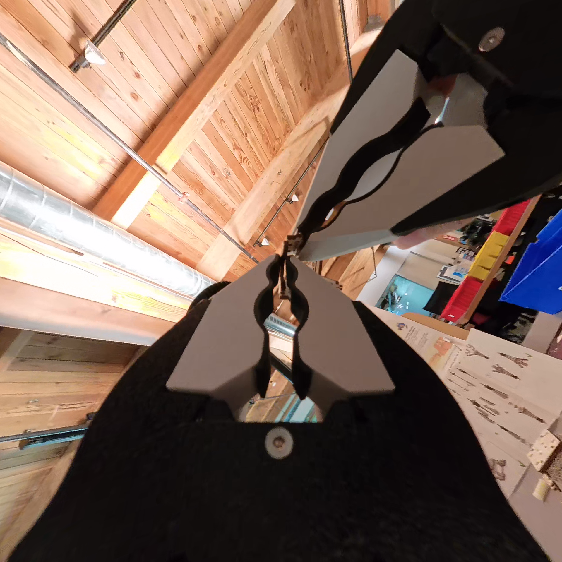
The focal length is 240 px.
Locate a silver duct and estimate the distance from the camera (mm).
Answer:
[99, 222], 1437 mm

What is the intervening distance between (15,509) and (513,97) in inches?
191.55

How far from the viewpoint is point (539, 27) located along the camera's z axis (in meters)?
0.07

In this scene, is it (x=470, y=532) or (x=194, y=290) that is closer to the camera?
(x=470, y=532)

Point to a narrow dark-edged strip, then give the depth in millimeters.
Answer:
(282, 281), 135 millimeters

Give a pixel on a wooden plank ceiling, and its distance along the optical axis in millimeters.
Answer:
(188, 100), 2003 millimeters

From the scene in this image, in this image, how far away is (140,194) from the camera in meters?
1.87

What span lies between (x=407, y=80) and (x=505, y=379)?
578 mm

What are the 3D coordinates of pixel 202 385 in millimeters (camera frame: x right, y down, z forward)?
(-22, 29, 65)

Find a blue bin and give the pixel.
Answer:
(535, 267)

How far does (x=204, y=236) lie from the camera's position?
2.93 m

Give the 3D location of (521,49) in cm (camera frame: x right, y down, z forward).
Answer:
(7.0, -6.7, 6.9)

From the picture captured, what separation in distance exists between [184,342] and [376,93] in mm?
127

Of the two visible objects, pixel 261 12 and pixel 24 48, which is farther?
pixel 261 12

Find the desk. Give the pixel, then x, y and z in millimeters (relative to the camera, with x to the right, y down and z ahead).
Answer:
[517,498], at (361, 334, 361)

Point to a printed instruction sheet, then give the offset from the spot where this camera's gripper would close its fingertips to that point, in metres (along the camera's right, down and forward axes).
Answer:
[492,383], offset (0.413, 0.214, 0.307)

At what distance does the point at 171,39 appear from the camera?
74.71 inches

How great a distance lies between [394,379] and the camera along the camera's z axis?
0.07 metres

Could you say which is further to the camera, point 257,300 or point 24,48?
point 24,48

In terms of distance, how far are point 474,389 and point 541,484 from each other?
163mm

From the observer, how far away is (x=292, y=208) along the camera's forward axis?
13.139 ft

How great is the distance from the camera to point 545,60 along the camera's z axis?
0.07 metres

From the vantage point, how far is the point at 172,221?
254.4cm
